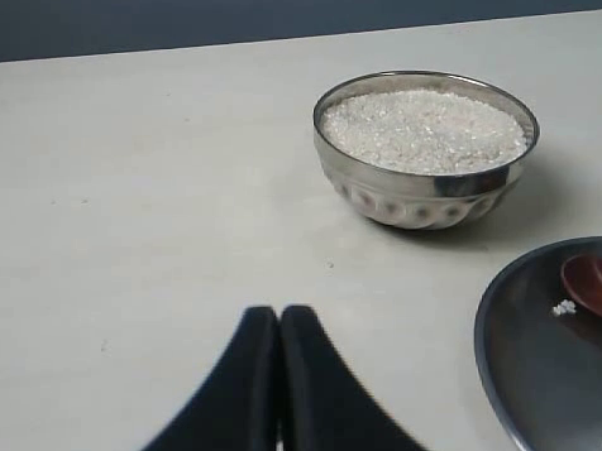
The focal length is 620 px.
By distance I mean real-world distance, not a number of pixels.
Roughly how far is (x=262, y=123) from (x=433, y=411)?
0.956 ft

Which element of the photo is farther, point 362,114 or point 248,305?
point 362,114

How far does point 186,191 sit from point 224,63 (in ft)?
0.722

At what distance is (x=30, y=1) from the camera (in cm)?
85.7

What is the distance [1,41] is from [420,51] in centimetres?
61.9

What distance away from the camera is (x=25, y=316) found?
0.346 meters

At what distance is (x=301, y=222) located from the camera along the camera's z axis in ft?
1.354

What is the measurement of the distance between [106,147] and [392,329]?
27.6 cm

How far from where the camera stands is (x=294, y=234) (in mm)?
403

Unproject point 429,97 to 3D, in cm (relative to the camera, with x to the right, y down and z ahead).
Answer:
(9.0, -9.0, 43.9)

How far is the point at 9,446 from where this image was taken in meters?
0.285

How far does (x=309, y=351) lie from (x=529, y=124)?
335mm

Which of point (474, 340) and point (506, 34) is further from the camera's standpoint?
point (506, 34)

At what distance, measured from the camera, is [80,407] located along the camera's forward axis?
301 millimetres

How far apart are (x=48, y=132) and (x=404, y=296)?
1.067ft

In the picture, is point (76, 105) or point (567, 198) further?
point (76, 105)

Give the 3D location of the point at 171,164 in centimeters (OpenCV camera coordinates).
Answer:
(-9.9, -4.6, 46.8)

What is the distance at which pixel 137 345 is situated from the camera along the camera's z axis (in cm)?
33.1

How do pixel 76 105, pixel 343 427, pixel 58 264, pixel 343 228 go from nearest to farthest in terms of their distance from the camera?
pixel 343 427 < pixel 58 264 < pixel 343 228 < pixel 76 105

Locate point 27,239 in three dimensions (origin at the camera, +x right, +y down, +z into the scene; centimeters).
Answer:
(-17.7, 0.9, 39.8)

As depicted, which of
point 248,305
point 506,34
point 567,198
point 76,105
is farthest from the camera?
point 506,34

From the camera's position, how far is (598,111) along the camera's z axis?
533mm

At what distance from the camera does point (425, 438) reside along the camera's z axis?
0.292 metres
